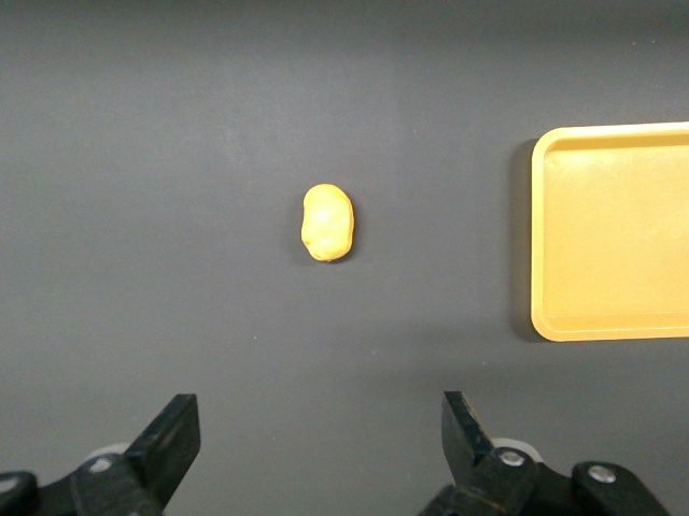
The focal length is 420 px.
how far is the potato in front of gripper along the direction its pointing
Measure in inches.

13.5 inches

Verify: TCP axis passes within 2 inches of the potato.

no

